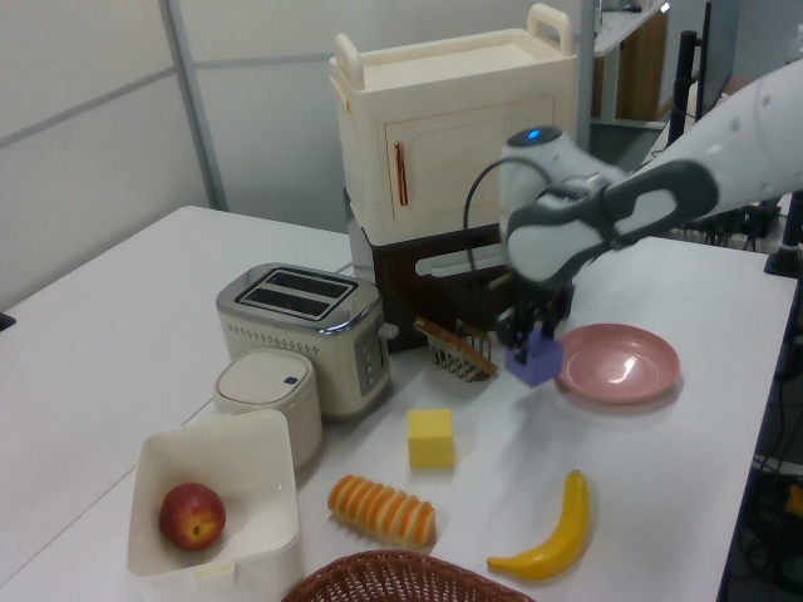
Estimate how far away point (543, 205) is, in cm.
84.4
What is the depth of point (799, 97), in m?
0.635
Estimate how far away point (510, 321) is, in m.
1.060
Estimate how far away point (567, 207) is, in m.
0.811
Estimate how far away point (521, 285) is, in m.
1.023
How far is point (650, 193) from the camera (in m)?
0.729
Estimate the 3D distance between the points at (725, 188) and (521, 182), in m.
0.271
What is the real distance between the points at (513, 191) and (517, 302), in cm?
17.7
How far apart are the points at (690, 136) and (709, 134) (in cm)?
2.0
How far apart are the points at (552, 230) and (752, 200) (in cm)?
19.6
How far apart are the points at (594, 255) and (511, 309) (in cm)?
26.8
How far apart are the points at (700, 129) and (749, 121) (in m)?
0.047
